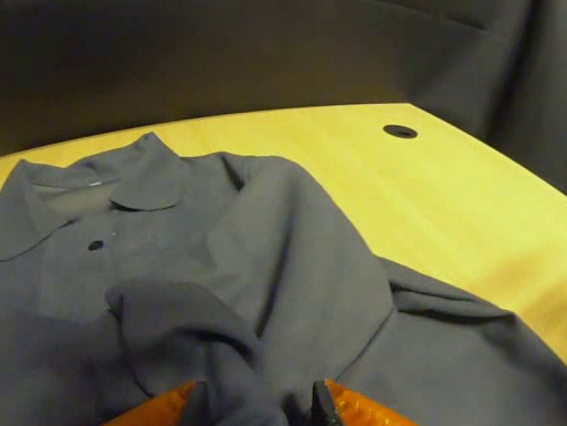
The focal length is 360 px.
Between the spot at pixel (563, 283) and the sleeve at pixel (191, 322), the more distant from the lens is the spot at pixel (563, 283).
Of the dark grey polo shirt at pixel (263, 234) and the light wooden table at pixel (506, 200), the camera is closer to the dark grey polo shirt.
Of the pair the spot at pixel (387, 208) and the spot at pixel (490, 64), the one farther out is the spot at pixel (490, 64).
The Euclidean distance from the spot at pixel (387, 208) to the light wooden table at pixel (506, 200) measures 16.7 cm.
In this image, the depth of the spot at pixel (42, 38) is roughly 31.2 cm.
From the viewpoint of this photo, the spot at pixel (9, 23) is 27.0 cm away.
Measured from the camera, the spot at pixel (59, 177) is 33.3 cm away.
By my estimate, the spot at pixel (55, 38) is 32.2 cm from the camera.
